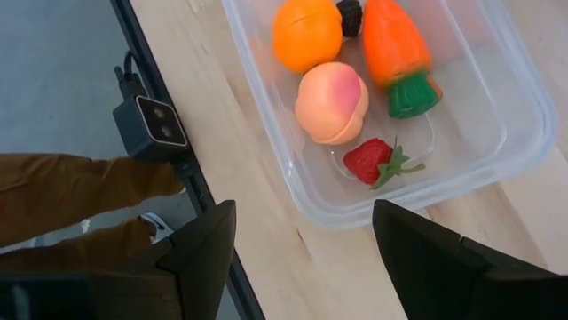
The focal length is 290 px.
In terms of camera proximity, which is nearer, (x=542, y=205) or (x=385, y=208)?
(x=385, y=208)

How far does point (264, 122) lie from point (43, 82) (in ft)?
5.687

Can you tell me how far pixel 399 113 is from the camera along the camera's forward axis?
19.9cm

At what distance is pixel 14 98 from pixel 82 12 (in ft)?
1.901

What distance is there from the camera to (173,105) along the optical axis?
27.6 centimetres

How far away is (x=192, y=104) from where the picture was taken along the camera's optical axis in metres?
0.270

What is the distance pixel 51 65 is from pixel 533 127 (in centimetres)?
187.8

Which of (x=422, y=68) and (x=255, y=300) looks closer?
(x=422, y=68)

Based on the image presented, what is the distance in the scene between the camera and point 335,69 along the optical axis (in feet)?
0.624

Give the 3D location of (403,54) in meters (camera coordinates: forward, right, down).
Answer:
(0.188, 0.080, -0.070)

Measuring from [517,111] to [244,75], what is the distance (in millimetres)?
212

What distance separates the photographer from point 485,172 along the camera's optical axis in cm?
18.5

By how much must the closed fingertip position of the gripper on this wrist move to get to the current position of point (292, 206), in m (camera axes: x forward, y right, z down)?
(0.127, -0.002, 0.018)

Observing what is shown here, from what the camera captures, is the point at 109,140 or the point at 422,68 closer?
the point at 422,68

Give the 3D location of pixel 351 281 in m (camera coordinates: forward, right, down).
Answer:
(0.218, 0.053, 0.091)

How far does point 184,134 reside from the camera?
0.877 feet

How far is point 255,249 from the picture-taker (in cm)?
24.0

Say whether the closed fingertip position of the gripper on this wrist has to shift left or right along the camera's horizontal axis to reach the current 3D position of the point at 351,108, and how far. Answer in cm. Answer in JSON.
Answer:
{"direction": "right", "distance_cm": 3.5}

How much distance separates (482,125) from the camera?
0.669ft

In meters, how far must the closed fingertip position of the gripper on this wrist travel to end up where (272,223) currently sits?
0.134

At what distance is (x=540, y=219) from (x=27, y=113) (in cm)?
195.8

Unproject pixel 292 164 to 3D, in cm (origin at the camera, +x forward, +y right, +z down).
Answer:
(23.2, 0.8, 0.3)

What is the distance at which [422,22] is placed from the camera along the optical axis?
22.1 cm

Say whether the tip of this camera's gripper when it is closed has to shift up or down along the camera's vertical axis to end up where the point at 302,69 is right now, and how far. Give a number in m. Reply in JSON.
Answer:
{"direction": "up", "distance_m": 0.085}

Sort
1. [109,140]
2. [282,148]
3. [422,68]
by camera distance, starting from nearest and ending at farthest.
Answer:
[422,68] < [282,148] < [109,140]

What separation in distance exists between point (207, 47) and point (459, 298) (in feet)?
0.897

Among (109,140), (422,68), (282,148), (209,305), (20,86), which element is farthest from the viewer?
(20,86)
